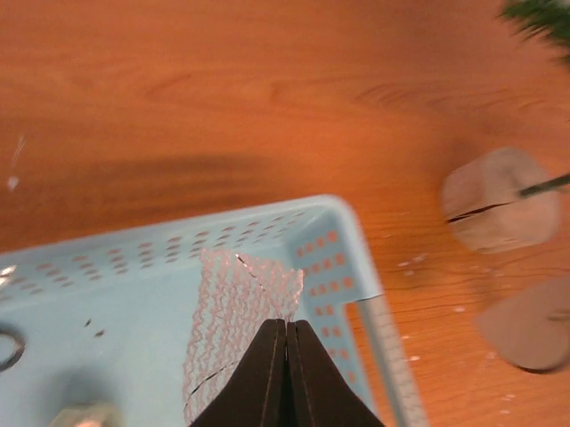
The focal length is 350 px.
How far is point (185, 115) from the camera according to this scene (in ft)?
0.938

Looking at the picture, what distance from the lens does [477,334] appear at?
31.8 centimetres

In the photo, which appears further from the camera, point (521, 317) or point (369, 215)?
point (369, 215)

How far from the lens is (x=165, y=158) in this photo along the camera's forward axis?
0.270 meters

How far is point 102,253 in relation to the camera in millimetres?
171

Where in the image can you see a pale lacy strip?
[239, 298]

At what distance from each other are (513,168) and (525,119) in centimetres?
16.4

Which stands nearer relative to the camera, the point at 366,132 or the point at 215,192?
the point at 215,192

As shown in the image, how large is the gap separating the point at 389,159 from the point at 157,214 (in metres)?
0.223

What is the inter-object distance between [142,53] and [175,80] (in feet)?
0.113

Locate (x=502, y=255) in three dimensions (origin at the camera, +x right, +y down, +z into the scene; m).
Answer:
(0.227, 0.042, 0.356)

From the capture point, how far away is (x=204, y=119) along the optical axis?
0.290 m

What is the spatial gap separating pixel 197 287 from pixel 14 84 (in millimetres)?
197

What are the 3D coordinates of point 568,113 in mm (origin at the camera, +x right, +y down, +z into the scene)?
(391, -138, 471)

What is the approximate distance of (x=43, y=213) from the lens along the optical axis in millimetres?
232

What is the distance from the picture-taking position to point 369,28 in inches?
15.33

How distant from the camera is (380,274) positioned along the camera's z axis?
302 mm

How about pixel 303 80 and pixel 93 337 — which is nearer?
pixel 93 337
